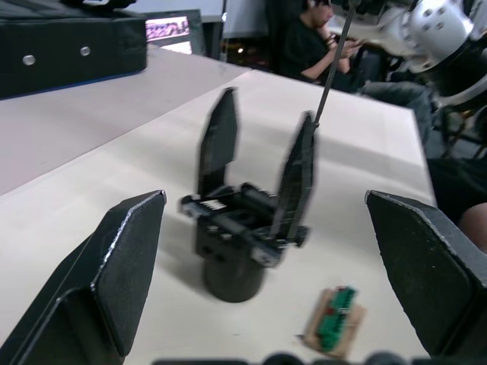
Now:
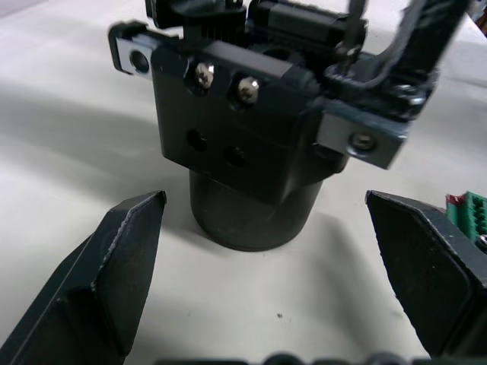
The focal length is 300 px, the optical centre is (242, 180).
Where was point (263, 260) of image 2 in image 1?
[235, 310]
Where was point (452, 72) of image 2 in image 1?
hidden
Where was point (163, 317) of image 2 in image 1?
[182, 329]
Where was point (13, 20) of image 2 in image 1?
[111, 141]
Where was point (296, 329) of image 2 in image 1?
[243, 345]
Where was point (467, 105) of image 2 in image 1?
hidden
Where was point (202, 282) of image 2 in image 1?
[202, 316]
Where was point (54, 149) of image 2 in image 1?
hidden
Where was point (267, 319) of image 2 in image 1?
[230, 338]
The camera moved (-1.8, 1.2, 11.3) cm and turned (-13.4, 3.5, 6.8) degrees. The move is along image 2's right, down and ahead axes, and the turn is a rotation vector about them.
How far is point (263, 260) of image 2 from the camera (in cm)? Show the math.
Match in image 1: (235, 310)
Lens distortion: small
With the camera's turn undone = (235, 310) rotated by (13.4, -3.5, -6.8) degrees = (228, 234)
Parallax in x = 228 - 263 = -35 px
Pixels from centre = 228 - 242 = -14 px
Depth = (focal length * move right - pixels from centre * move ahead) / parallax = (300 * (-1.8) - (-14) * 11.3) / (-35) = (-540 - (-158.2)) / (-35) = -381.8 / (-35) = 10.9 cm
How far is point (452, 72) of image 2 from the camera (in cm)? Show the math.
Match in image 1: hidden, so can't triangulate
Depth by eye ≈ 22.7 cm
